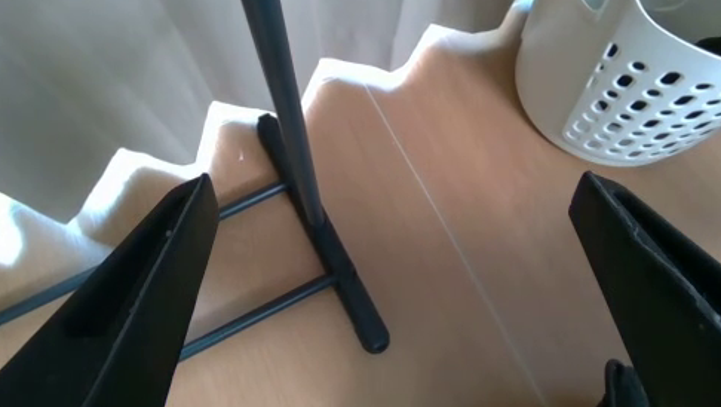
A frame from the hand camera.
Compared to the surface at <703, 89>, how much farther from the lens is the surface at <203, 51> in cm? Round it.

roughly 13 cm

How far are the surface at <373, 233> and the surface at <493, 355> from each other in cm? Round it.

roughly 25 cm

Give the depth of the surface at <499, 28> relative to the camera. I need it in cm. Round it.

roughly 84 cm

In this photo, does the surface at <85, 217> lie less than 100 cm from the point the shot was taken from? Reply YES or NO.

YES

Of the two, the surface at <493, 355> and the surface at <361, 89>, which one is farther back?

the surface at <361, 89>

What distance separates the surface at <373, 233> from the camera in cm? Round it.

roughly 74 cm

